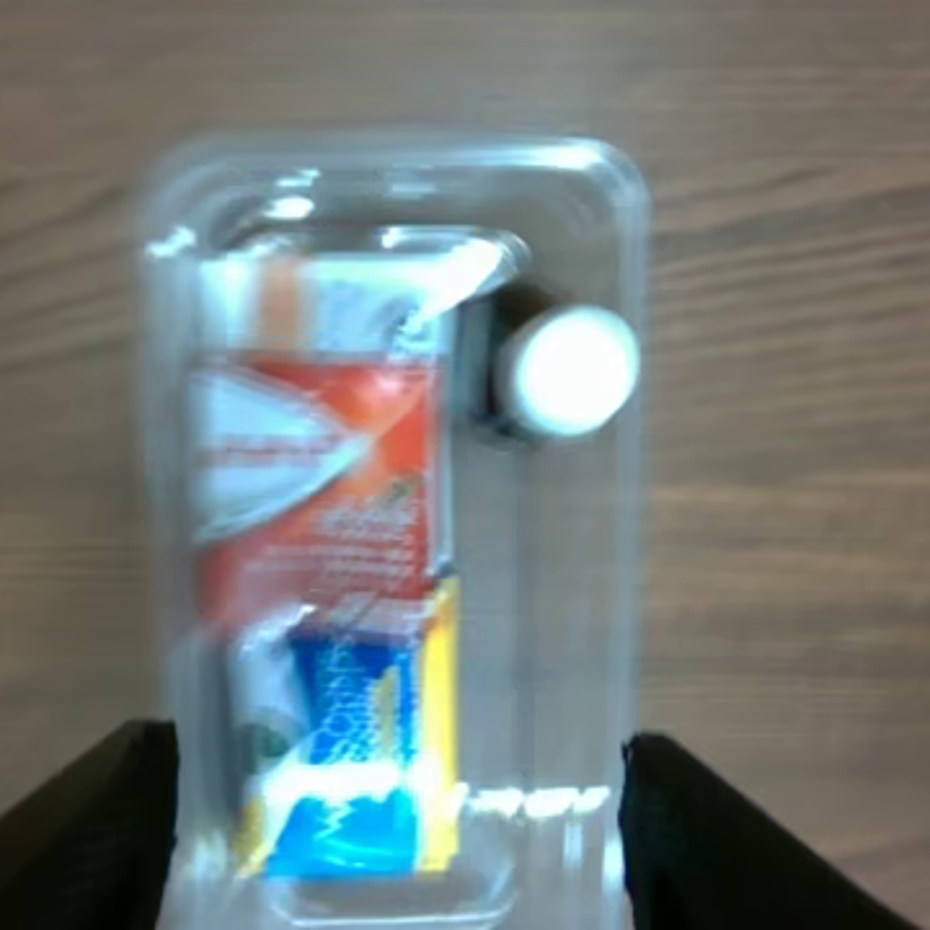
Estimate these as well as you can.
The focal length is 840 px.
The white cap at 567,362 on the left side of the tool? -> No.
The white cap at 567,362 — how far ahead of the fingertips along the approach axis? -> 0.126 m.
